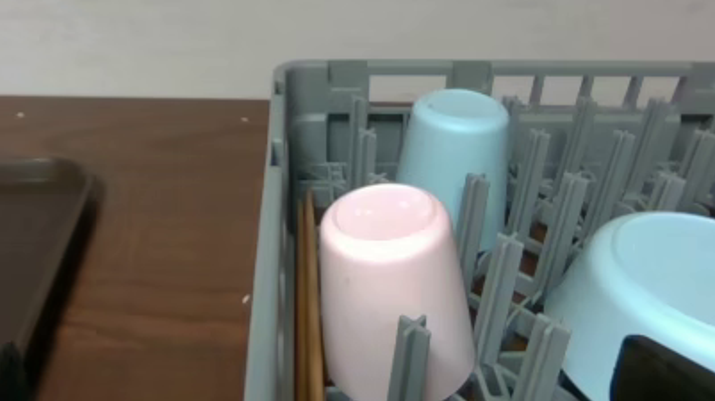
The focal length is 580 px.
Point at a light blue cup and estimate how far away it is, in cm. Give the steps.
Position in the image: (457, 127)
Edges: (401, 157), (505, 175)
Apparent size = √((505 − 401)² + (175 − 157)²) = 106 px
True size ≈ 6.2 cm
Depth = focal length × true size ÷ apparent size = 580 × 6.2 ÷ 106 = 33.9 cm
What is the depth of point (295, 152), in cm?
43.2
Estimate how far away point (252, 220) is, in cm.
43.3
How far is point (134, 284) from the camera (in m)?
0.369
